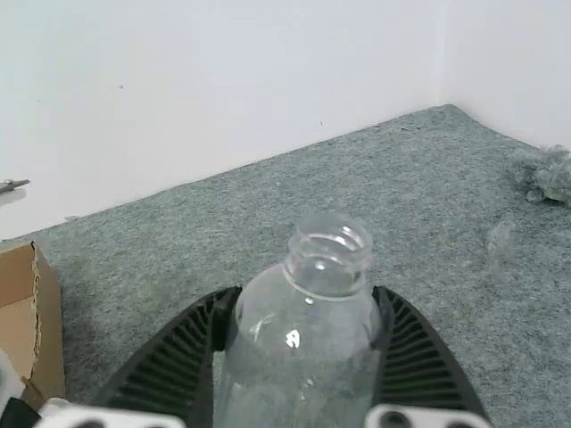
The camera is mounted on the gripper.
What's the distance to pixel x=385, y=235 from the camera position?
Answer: Around 37.9 centimetres
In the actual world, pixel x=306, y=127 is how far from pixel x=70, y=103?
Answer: Around 27.6 centimetres
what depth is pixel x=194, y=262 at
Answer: Around 37.7 centimetres
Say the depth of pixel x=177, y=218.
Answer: Around 44.0 centimetres
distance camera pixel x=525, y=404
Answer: Around 23.7 centimetres
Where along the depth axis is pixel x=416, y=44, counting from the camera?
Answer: Around 55.1 centimetres
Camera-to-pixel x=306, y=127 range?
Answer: Around 53.9 centimetres
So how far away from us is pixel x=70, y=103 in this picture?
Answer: Around 40.6 centimetres
